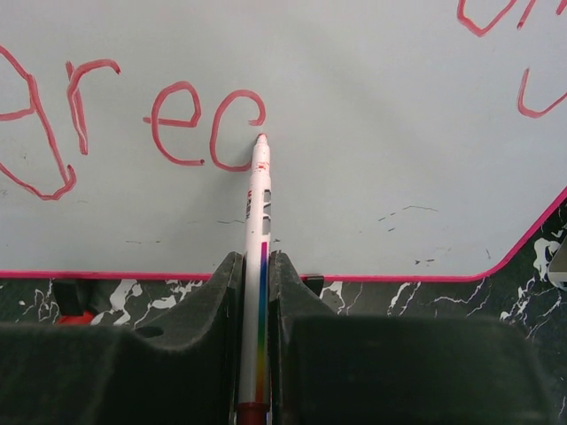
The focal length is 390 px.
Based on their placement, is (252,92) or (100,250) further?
(100,250)

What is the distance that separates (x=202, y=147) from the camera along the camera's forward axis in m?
0.19

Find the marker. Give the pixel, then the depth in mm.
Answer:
(258, 212), 152 mm

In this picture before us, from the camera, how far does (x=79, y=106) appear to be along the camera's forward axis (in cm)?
16.6

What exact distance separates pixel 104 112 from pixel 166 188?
49 millimetres

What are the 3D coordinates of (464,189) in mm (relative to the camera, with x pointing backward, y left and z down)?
(-230, -108, -13)

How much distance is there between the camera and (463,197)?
0.23 metres

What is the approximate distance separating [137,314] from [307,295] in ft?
0.68

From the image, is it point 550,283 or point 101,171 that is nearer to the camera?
point 101,171

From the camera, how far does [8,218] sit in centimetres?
20.3

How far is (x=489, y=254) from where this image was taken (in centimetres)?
27.8

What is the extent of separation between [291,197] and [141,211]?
0.276ft

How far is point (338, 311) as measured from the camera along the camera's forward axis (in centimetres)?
30.3

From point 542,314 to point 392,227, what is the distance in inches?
8.32

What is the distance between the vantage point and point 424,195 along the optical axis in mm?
229

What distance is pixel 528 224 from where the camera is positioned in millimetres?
261

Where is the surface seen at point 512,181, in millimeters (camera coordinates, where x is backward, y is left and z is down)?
(-231, -137, -19)

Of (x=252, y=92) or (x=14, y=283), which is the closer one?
(x=252, y=92)
